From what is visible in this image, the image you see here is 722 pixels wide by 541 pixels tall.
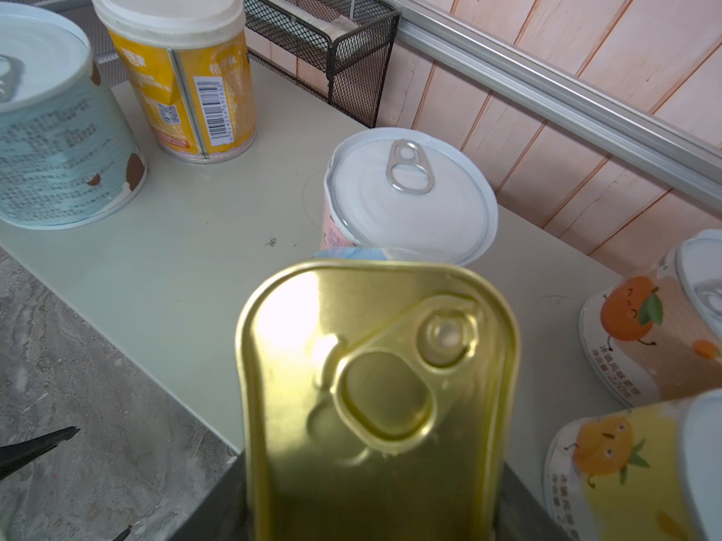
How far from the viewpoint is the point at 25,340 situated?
44.5 centimetres

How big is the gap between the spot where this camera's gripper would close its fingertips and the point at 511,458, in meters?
0.089

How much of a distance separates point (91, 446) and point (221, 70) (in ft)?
1.571

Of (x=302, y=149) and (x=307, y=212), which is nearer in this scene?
(x=307, y=212)

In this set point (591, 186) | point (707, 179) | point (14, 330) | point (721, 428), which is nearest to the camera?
point (721, 428)

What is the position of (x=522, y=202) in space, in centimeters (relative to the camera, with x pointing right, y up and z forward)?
(21.7, 8.6, 40.3)

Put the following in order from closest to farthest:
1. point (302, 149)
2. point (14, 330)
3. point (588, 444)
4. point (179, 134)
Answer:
point (588, 444) → point (179, 134) → point (302, 149) → point (14, 330)

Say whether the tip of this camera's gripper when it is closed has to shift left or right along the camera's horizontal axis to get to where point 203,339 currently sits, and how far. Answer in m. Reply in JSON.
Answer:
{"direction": "left", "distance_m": 0.074}

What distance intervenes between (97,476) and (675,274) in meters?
0.582

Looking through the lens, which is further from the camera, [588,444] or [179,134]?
[179,134]

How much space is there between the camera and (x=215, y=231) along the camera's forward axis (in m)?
0.173

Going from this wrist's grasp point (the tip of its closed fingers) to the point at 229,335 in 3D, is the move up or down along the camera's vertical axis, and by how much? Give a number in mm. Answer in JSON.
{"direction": "up", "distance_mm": 20}

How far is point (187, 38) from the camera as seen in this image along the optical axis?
139 mm

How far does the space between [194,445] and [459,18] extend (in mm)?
583

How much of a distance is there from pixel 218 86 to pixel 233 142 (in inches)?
1.37

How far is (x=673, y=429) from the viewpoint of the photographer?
0.097m

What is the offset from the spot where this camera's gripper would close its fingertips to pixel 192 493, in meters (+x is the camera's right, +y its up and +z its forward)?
(-0.213, -0.216, 0.295)

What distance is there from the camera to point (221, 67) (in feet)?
0.514

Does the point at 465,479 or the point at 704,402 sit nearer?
the point at 465,479

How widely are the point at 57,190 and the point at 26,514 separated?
44.4 cm

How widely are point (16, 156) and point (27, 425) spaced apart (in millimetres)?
458

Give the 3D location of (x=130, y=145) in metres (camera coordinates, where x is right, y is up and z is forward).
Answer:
(-0.127, 0.065, 0.167)

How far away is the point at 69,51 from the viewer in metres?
0.132

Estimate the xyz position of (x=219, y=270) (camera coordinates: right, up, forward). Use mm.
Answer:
(-75, 0, 162)

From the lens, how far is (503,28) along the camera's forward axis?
30.1 cm

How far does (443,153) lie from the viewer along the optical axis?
0.459ft

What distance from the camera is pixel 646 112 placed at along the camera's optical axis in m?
0.281
